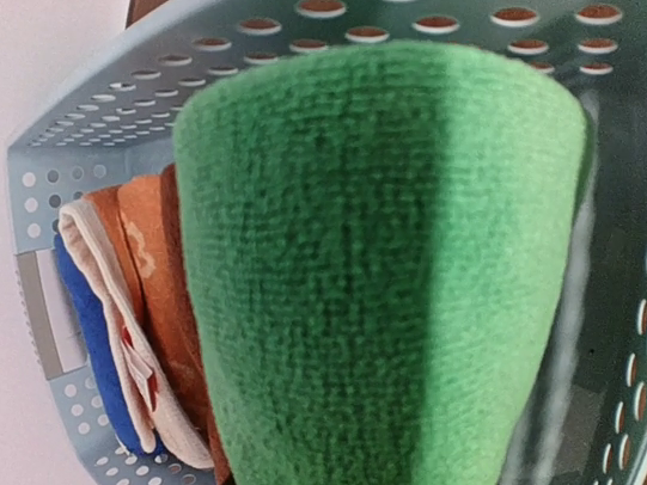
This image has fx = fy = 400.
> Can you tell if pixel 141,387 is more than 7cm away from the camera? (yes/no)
Yes
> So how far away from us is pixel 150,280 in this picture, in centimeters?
It's 13.3cm away.
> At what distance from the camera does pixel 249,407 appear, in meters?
Maybe 0.055m.
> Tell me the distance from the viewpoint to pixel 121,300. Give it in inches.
5.0in or so.
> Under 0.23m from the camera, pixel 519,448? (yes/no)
Yes
